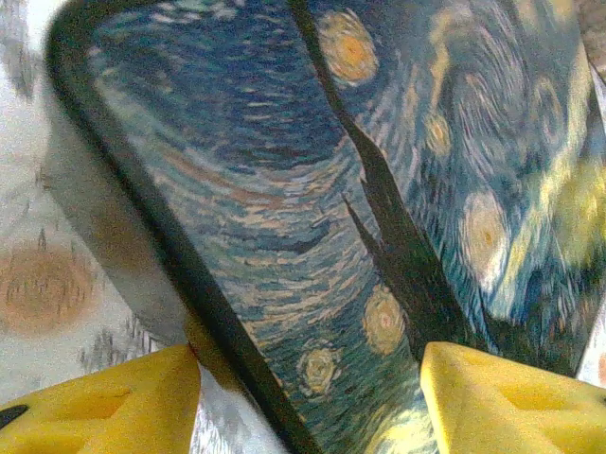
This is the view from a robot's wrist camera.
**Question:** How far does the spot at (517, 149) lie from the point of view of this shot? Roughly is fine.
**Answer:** 5 inches

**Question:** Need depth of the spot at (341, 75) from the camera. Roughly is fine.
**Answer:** 4 inches

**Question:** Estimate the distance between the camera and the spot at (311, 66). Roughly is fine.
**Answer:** 3 inches

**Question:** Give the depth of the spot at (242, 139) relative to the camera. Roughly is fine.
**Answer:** 3 inches

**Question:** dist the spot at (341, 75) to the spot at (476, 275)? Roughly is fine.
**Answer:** 3 inches

